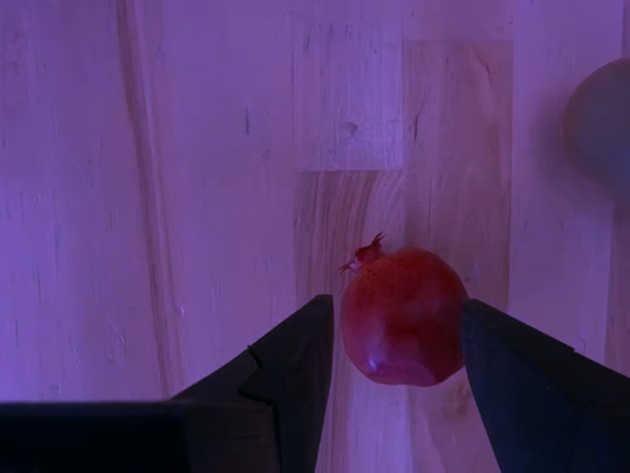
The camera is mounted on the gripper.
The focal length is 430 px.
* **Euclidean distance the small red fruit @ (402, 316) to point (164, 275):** 94 millimetres
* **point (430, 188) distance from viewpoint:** 162 millimetres
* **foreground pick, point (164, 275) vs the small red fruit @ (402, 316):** the small red fruit @ (402, 316)
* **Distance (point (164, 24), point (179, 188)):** 59 millimetres
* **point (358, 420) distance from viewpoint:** 175 millimetres
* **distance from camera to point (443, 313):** 128 millimetres
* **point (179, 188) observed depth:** 165 millimetres
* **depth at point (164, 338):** 173 millimetres
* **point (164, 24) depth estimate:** 158 millimetres
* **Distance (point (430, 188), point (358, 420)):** 100 millimetres
